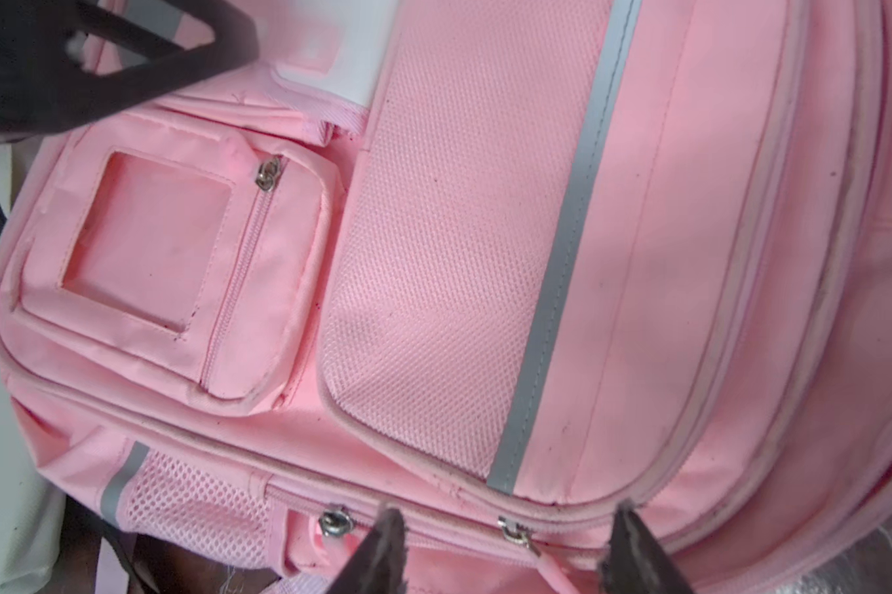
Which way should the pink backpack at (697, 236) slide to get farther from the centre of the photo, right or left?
right

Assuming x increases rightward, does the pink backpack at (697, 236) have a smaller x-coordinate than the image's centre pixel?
no

